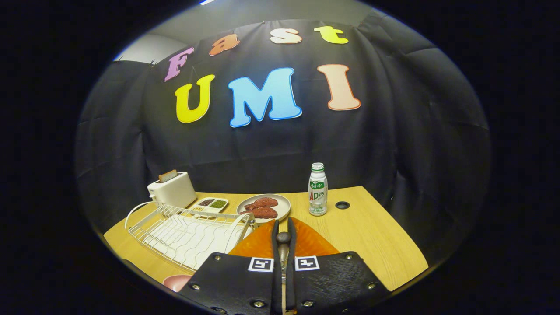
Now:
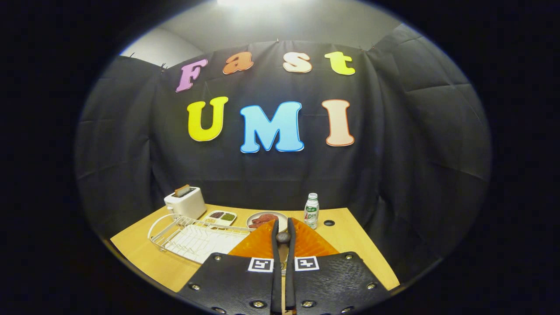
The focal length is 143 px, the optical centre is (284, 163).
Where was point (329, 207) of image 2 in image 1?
[340, 186]
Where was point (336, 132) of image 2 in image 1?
[338, 96]
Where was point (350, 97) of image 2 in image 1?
[347, 62]
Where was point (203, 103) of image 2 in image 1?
[190, 85]
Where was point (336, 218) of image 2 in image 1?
[350, 199]
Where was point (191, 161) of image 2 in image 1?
[181, 145]
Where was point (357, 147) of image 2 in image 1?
[365, 112]
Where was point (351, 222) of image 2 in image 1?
[368, 202]
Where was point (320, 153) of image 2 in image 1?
[322, 120]
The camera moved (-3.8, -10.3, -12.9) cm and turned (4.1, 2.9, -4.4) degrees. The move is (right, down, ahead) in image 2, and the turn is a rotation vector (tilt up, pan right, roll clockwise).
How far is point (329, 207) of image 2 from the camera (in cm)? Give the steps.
Same point in image 1: (340, 186)
Lens distortion: too large to triangulate
Depth ≈ 78.5 cm
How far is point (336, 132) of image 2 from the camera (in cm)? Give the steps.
Same point in image 1: (338, 96)
Lens distortion: too large to triangulate
Depth ≈ 73.5 cm
